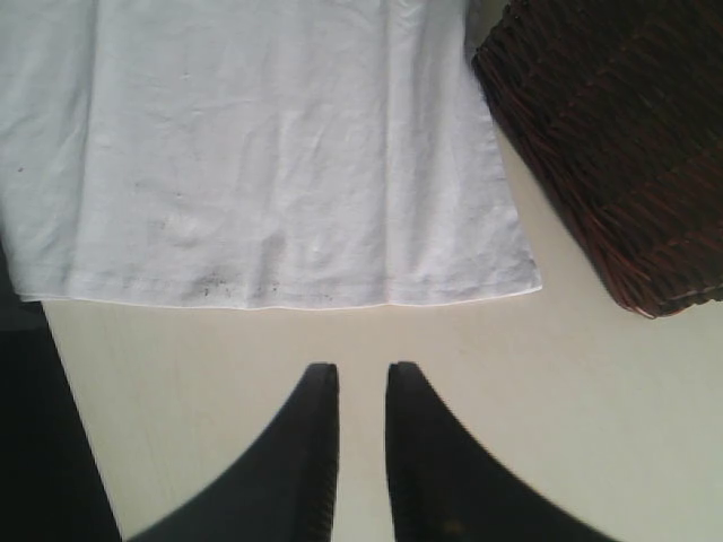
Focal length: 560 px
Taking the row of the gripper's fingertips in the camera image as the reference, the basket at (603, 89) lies above it.
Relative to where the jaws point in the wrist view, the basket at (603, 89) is 0.04 meters up.
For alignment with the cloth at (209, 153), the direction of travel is left.
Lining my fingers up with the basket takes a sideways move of 0.15 meters right.
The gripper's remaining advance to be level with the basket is 0.26 meters.
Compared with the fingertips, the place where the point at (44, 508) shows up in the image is lower.
